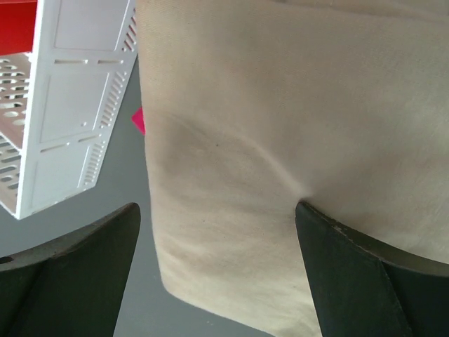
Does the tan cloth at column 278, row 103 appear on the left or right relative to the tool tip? right
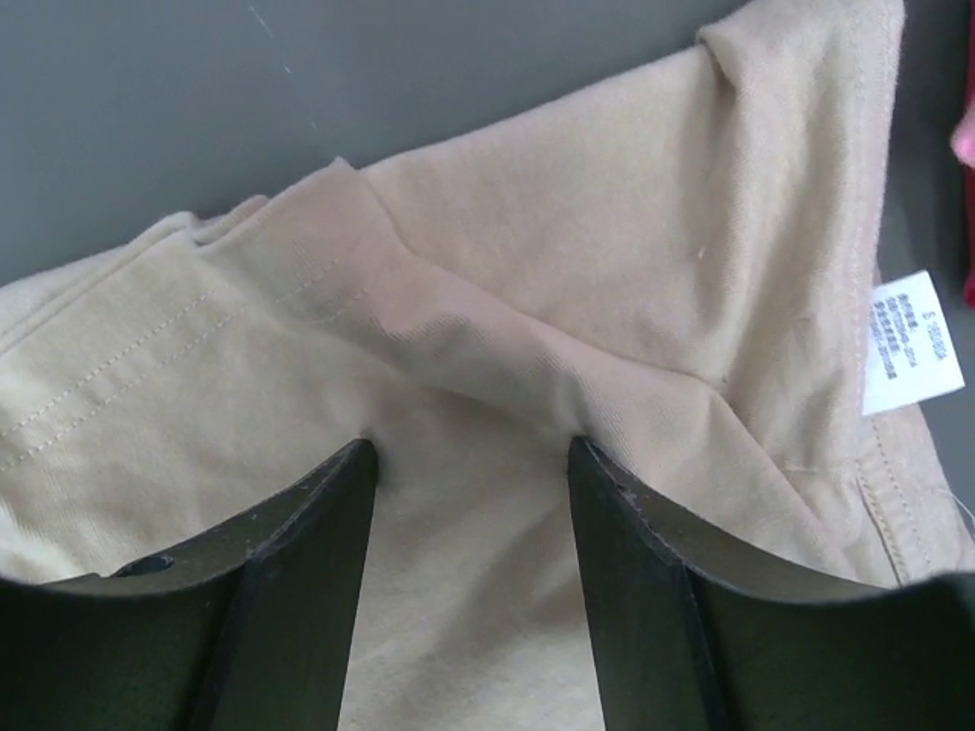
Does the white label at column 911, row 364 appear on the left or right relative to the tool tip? right
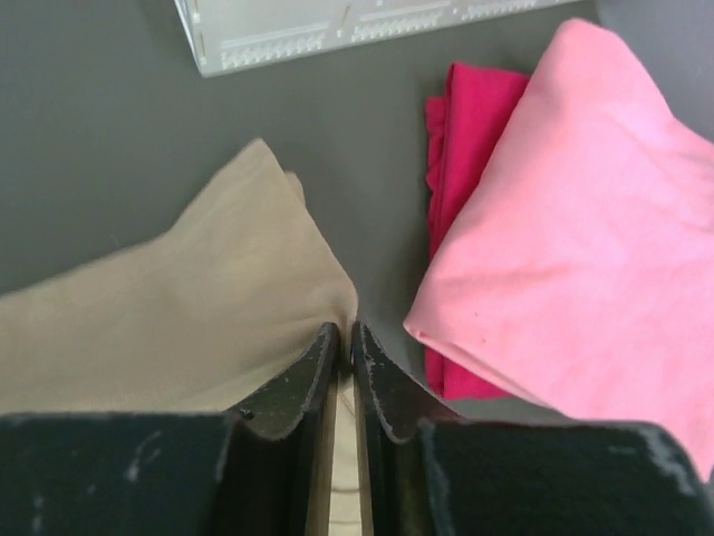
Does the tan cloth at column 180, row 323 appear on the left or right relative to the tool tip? left
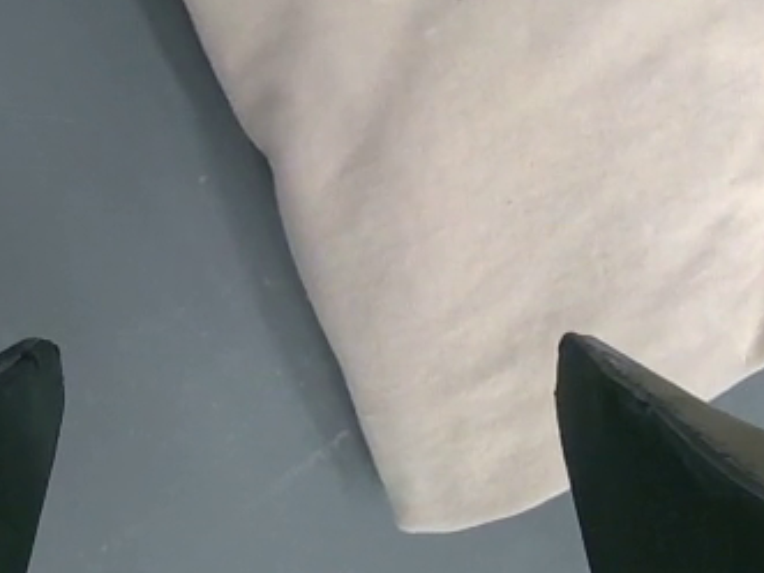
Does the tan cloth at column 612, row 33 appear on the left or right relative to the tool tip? right
